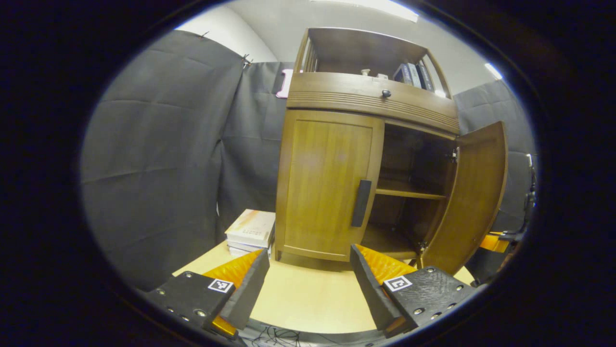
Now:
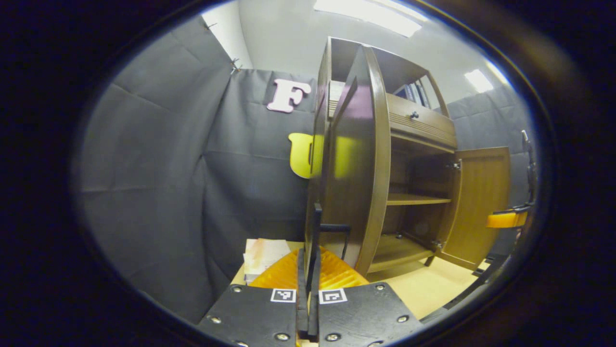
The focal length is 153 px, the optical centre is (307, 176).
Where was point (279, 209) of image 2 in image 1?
hidden
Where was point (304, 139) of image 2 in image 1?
hidden
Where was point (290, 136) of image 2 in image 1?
hidden
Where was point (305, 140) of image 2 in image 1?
hidden
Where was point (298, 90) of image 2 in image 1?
hidden
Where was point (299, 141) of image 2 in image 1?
hidden
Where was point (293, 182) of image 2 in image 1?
hidden
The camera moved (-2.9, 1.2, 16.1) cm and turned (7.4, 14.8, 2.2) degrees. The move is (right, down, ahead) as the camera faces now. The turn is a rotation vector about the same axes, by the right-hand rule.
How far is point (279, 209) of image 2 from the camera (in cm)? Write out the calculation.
In image 1: hidden, so can't triangulate
Estimated depth: about 34.8 cm
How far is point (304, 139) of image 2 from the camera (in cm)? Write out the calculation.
In image 1: hidden, so can't triangulate
Estimated depth: about 35.7 cm
